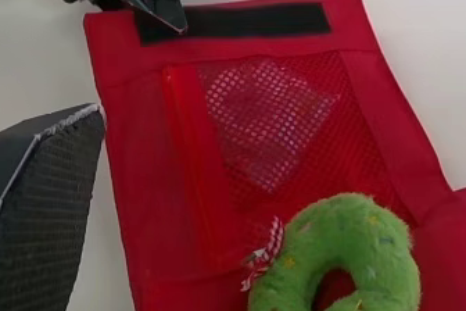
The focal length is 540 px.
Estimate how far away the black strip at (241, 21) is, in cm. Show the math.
Actual size ~ 12.9 cm
Endpoints: (138, 28), (326, 17)
Size in the image = sqrt((326 - 138)**2 + (28 - 17)**2) = 188 px
Depth = focal length * actual size / size in the image = 540 * 12.9 / 188 = 37.1 cm
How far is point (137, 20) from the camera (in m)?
0.34
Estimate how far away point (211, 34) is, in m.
0.34
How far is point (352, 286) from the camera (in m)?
0.22
